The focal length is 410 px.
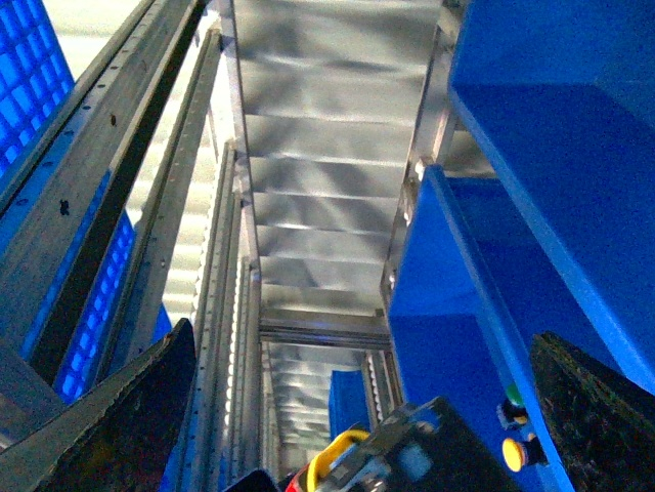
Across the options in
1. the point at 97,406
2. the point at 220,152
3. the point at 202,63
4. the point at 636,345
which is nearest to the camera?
the point at 97,406

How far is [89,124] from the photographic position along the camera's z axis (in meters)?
0.295

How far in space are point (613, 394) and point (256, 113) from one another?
1.105 meters

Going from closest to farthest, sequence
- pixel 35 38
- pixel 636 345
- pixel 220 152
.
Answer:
pixel 636 345 → pixel 35 38 → pixel 220 152

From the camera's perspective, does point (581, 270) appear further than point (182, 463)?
No

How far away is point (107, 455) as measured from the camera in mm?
68

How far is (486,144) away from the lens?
400 millimetres

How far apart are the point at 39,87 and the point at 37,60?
0.068 ft

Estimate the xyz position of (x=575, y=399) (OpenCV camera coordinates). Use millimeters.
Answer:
(50, 30, 82)

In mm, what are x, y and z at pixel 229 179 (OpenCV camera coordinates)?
(-244, -178, 1015)

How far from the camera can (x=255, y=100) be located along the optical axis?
1.055 meters

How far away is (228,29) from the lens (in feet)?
2.899

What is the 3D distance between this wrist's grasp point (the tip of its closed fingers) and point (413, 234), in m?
0.586

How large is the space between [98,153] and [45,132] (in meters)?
0.035

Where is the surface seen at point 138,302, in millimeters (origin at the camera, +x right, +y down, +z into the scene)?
(-181, 49, 389)

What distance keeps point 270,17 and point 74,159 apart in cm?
80.3

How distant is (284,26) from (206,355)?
0.749 metres

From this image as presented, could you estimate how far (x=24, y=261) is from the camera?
0.215 meters

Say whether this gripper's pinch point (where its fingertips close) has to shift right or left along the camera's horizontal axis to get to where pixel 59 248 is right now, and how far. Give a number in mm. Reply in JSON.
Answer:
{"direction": "left", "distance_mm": 172}

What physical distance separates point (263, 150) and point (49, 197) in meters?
0.947

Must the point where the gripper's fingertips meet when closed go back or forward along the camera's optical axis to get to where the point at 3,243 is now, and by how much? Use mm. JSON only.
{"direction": "forward", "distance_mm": 105}

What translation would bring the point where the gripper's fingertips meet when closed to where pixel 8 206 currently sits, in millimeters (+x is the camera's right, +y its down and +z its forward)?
(-192, -48, 132)

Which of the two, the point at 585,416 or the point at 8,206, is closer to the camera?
the point at 585,416

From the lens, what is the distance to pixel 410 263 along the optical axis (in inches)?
28.48

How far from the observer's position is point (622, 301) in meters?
0.247

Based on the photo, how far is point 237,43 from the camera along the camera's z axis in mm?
951

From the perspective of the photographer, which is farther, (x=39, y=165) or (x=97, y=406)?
(x=39, y=165)
